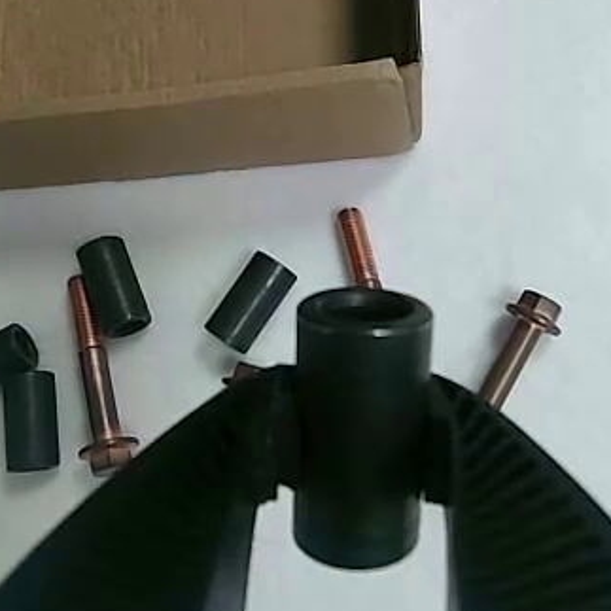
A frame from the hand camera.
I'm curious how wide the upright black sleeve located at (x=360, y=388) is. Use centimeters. roughly 2.0 cm
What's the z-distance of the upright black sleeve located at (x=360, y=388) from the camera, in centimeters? roughly 12.8 cm
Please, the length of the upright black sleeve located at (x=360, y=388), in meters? roughly 0.044 m
